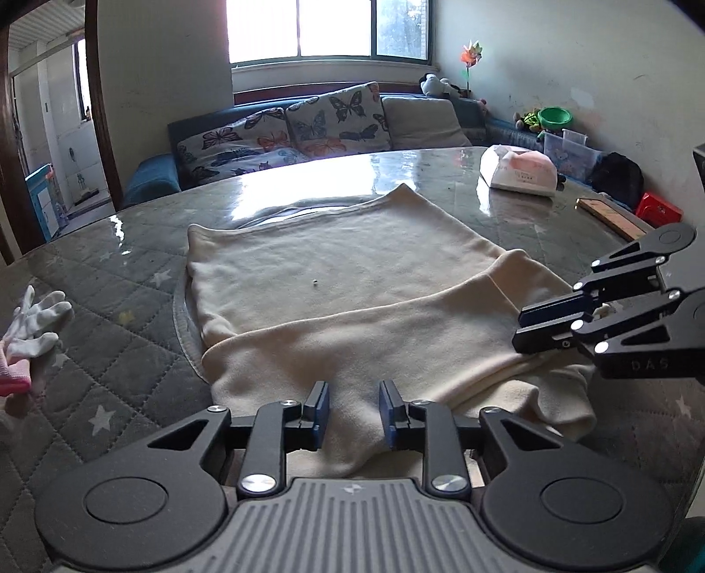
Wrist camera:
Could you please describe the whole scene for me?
A beige cloth lies partly folded on a table with a grey quilted, star-patterned covering, and black gripper jaws reach in from the bottom and right edges. Other items rest on the table, including a white and pink packet and a pair of pale gloves. Behind it are a blue sofa with butterfly-print cushions, a bright window and a doorway on the left.
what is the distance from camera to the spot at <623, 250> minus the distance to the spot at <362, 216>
-8.2 in
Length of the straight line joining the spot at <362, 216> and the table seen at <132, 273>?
10.6 in
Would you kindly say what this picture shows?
It shows black robotic grippers around a partly folded beige cloth on a table in a living room.
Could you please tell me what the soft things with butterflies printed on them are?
Cushions on the sofa
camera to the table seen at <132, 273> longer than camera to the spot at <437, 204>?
No
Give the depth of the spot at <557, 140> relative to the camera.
64.7 in
